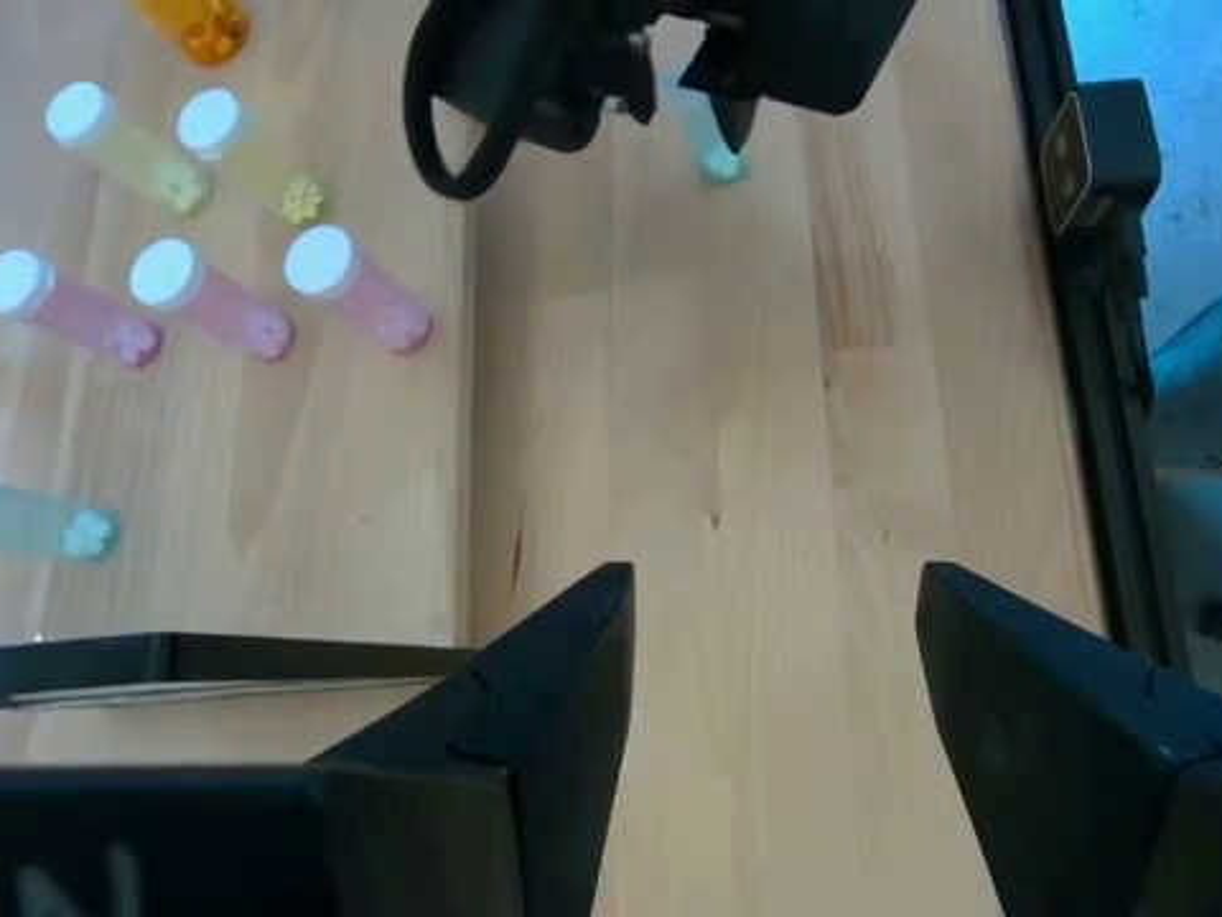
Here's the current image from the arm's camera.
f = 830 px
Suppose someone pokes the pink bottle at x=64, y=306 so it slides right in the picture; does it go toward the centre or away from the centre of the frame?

toward the centre

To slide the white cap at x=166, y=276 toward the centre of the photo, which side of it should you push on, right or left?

left

